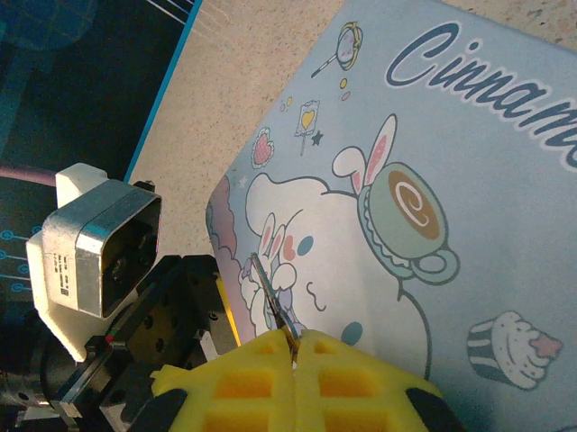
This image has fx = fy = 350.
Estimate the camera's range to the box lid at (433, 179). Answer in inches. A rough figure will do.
Approx. 4 inches.
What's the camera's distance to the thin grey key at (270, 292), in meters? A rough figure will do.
Approx. 0.13 meters.
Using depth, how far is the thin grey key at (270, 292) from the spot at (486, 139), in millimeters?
Approx. 81 millimeters.
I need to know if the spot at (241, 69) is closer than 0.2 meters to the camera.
No.
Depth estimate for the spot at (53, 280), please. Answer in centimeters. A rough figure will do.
Approx. 13 centimeters.
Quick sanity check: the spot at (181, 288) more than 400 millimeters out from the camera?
No.
